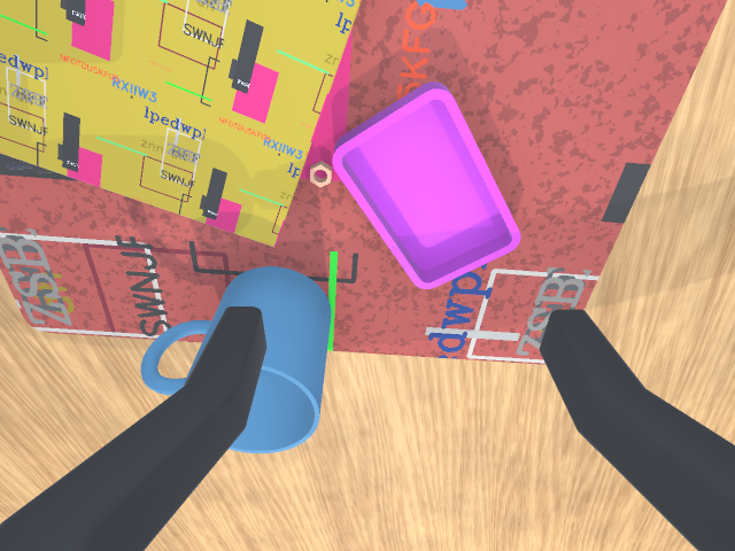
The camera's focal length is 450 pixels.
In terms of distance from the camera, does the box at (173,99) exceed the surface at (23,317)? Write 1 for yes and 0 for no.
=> 0
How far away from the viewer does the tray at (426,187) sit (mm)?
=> 279
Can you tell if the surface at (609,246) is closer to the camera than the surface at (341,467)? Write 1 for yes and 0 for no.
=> 1
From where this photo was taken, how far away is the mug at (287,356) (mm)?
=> 255
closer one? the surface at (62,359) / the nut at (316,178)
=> nut at (316,178)
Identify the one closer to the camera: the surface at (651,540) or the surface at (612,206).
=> surface at (612,206)
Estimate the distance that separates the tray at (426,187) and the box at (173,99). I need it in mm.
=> 148
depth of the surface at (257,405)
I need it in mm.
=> 314
